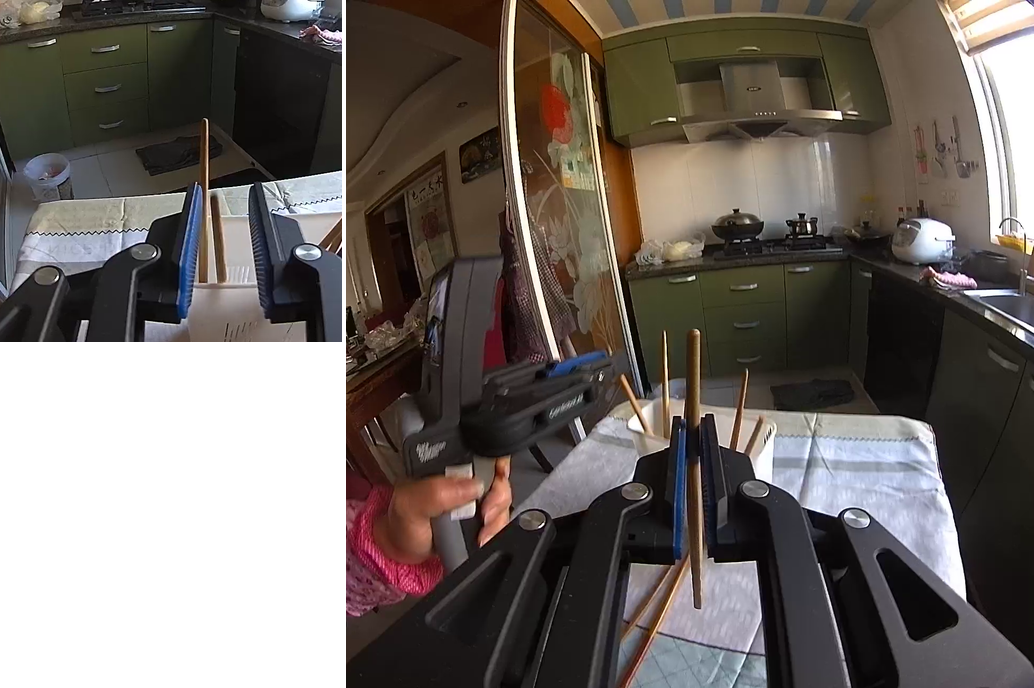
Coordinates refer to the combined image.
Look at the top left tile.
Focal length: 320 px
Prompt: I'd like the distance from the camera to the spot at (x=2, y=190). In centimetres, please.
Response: 145.5 centimetres.

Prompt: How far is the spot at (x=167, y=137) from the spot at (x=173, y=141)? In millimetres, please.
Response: 68 millimetres.

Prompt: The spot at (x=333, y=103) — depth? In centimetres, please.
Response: 101.2 centimetres.

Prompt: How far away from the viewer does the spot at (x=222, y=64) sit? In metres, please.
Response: 1.690 metres.

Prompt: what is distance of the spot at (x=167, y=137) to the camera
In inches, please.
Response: 78.7 inches.

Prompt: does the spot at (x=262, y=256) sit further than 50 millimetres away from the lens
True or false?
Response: True.

